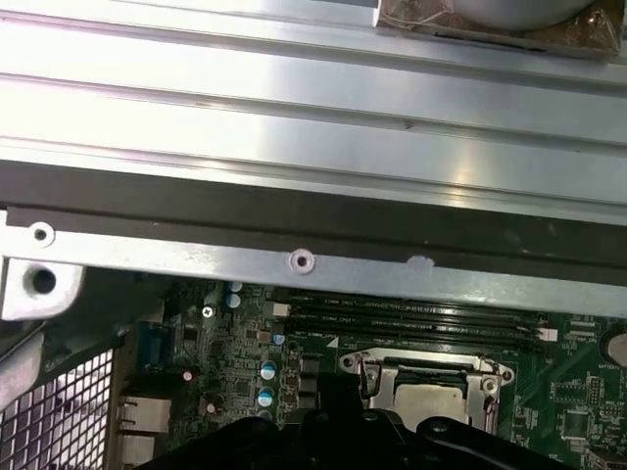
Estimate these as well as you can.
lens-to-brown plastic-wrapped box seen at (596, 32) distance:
248mm
